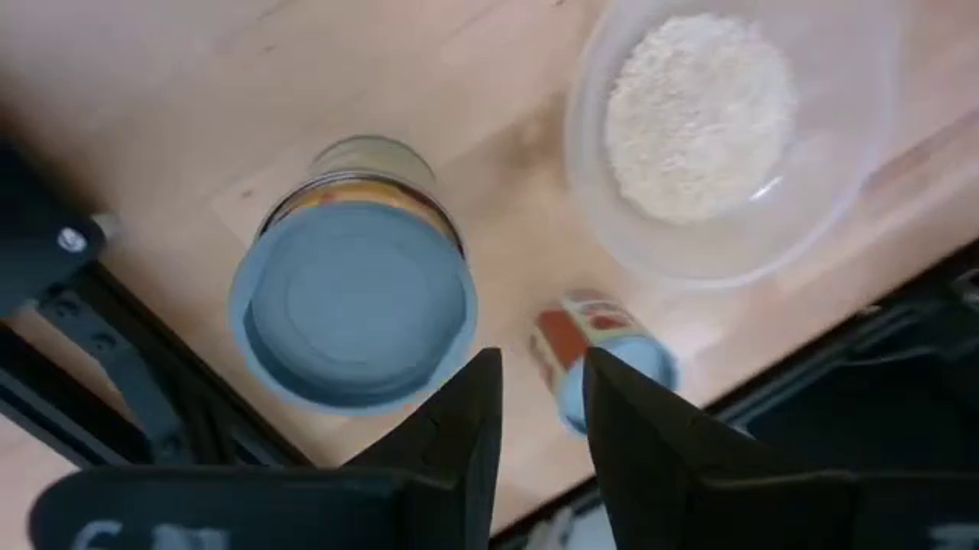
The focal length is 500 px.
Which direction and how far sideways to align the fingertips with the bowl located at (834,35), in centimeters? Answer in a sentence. Relative to the jaws, the side-to-side position of the bowl located at (834,35) is 16 centimeters to the right.
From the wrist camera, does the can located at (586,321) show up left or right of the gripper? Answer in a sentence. The side of the gripper that the can located at (586,321) is on is the right.
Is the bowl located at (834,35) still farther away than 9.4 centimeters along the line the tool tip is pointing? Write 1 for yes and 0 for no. 1
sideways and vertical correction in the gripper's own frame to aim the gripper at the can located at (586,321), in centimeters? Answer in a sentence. In gripper coordinates, pointing the fingers straight at the can located at (586,321) calls for a shift of 4 centimeters to the right and 5 centimeters down.
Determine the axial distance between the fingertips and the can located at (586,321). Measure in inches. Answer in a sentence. To be level with the can located at (586,321), the gripper must still advance 5 inches.
